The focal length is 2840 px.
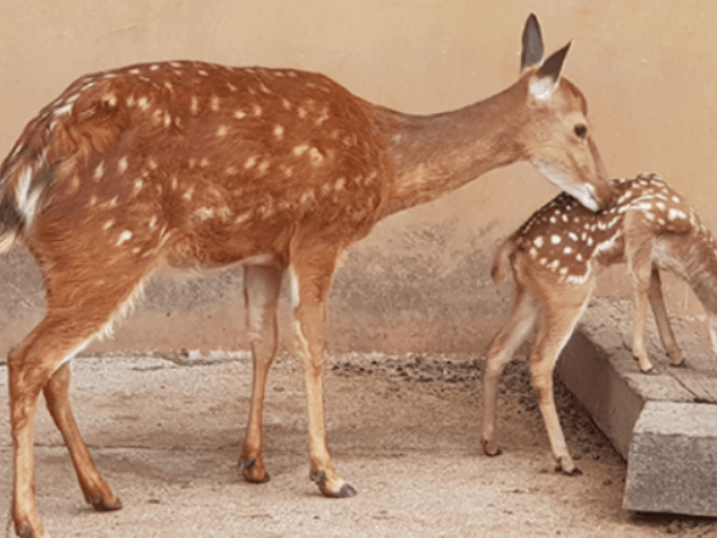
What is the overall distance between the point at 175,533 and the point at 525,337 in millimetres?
2562

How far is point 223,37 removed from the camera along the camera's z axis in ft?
45.5

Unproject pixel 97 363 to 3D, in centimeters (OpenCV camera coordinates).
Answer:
(-129, 47, 1406)

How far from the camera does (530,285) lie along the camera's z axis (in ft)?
36.5

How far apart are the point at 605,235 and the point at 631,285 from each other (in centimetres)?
317

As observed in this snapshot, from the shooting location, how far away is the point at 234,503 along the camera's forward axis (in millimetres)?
10049

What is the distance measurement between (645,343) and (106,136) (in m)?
3.38

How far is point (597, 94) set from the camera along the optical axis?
13972mm

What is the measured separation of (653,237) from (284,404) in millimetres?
2586

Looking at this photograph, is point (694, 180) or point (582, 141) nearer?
point (582, 141)

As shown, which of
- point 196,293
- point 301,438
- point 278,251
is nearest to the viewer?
point 278,251

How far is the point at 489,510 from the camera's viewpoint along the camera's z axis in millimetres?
9928

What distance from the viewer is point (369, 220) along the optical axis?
411 inches

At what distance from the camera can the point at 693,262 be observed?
11448mm

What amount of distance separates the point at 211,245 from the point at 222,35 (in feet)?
14.0

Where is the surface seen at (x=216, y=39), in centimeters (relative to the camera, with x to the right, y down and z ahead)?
(-69, -112, 1386)

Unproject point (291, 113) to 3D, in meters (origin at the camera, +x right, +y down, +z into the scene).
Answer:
(-0.24, -0.55, 10.07)

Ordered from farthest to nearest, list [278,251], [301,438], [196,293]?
1. [196,293]
2. [301,438]
3. [278,251]

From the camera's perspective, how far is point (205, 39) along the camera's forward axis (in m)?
13.9

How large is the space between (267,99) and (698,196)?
14.9 feet

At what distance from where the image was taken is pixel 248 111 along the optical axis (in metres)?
9.86

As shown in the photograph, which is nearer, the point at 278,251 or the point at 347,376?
the point at 278,251

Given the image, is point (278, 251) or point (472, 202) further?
point (472, 202)
